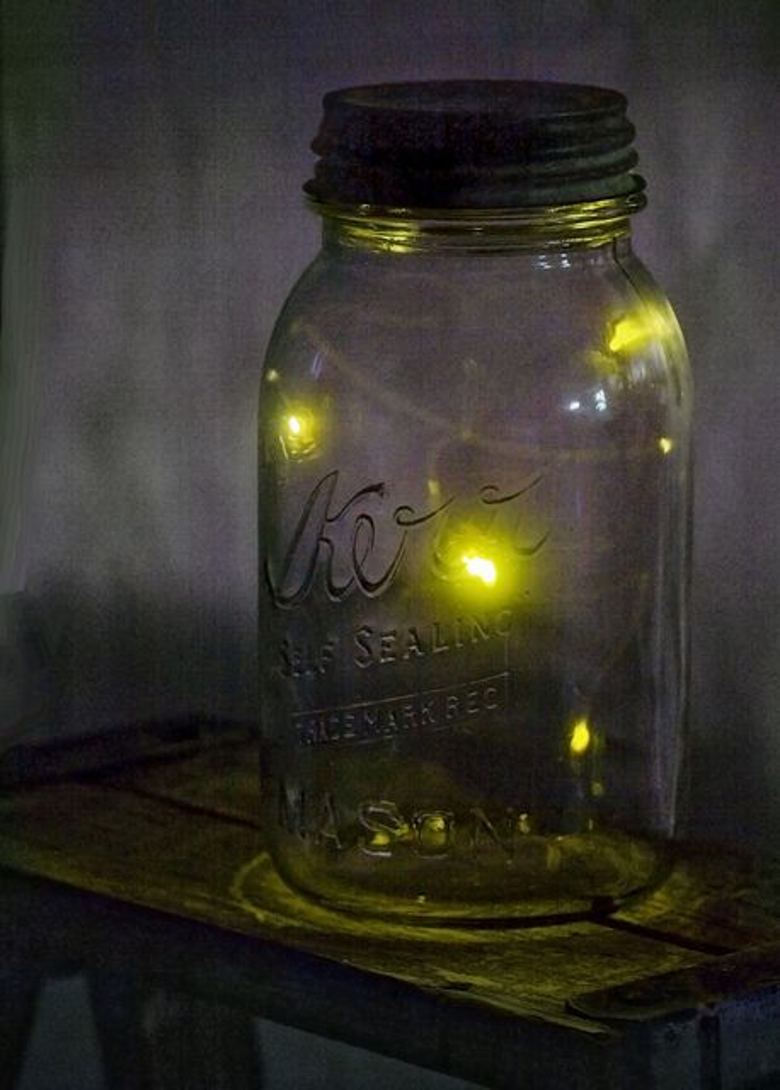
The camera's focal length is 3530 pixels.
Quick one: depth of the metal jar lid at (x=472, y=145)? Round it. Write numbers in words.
seventy-five centimetres

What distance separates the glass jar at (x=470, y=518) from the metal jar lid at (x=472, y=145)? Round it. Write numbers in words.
ten centimetres

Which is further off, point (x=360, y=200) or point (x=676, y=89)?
point (x=676, y=89)

